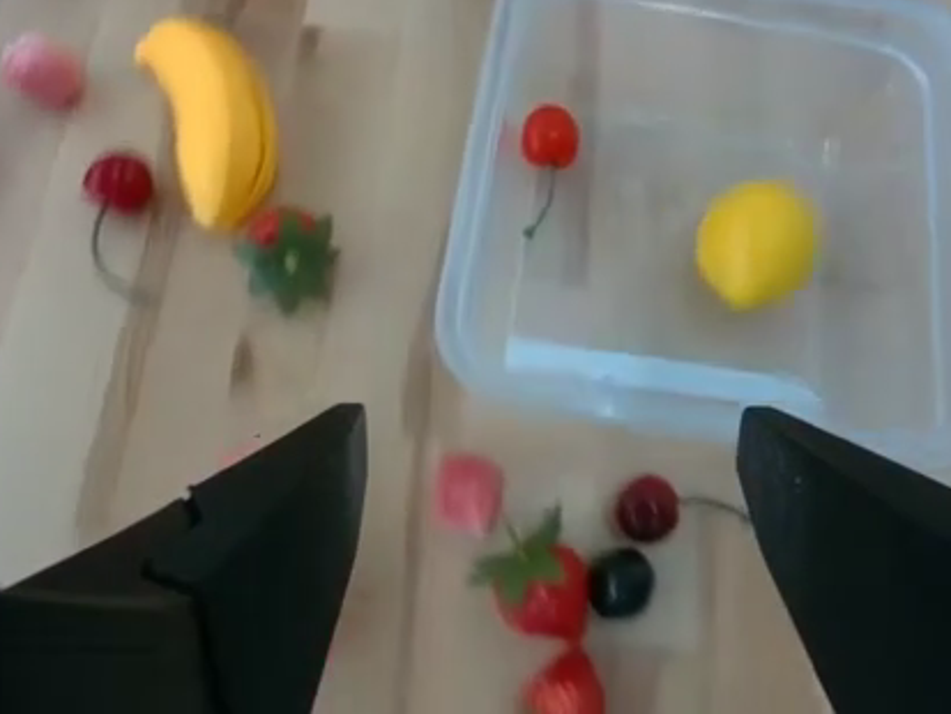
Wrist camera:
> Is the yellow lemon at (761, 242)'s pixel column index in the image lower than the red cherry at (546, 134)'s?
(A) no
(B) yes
A
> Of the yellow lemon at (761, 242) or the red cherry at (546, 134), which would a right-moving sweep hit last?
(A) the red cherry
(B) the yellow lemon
B
